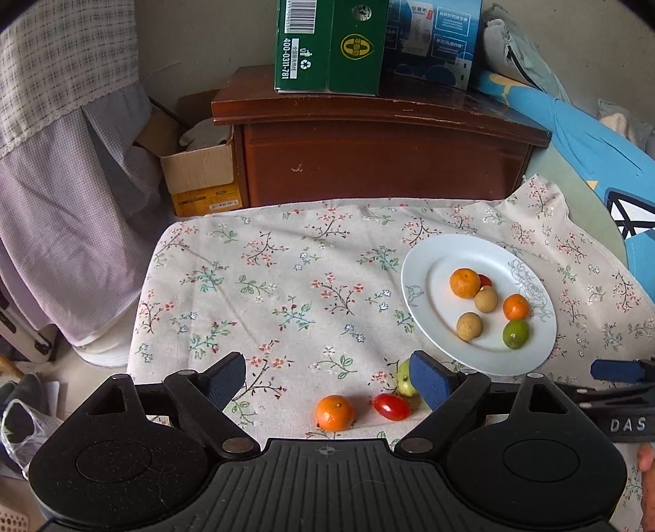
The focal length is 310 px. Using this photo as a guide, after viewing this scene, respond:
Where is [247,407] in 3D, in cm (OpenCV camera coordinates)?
(-6.7, 10.3, 23.2)

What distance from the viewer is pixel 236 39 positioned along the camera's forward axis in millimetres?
505

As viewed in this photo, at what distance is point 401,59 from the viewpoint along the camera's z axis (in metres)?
0.461

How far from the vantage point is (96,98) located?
286 millimetres

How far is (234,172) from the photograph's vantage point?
0.475 m

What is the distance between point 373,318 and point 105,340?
56.1 centimetres

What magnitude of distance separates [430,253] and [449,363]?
14.2 centimetres

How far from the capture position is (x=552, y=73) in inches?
14.17

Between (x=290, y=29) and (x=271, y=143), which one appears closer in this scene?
(x=290, y=29)

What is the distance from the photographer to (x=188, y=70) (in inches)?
20.82

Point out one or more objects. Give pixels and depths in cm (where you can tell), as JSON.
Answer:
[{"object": "dark wooden cabinet", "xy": [368, 164], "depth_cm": 37.5}, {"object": "cardboard box", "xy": [200, 179], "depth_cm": 46.1}, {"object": "cloth", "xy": [266, 287], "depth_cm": 32.2}, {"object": "green carton", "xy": [327, 45], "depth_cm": 24.6}, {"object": "white plate", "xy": [425, 262], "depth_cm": 34.4}, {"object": "green fruit", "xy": [403, 382]}]

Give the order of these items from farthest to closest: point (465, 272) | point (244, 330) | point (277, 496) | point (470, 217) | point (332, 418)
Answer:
1. point (470, 217)
2. point (465, 272)
3. point (244, 330)
4. point (332, 418)
5. point (277, 496)

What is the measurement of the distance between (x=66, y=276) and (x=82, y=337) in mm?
123

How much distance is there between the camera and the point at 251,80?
37.1 centimetres

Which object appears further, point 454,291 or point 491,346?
point 454,291

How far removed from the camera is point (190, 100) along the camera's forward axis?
0.581m

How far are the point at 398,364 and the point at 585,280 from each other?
1.088 ft

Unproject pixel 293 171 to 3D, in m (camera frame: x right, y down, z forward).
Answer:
(-0.044, -0.139, 0.364)
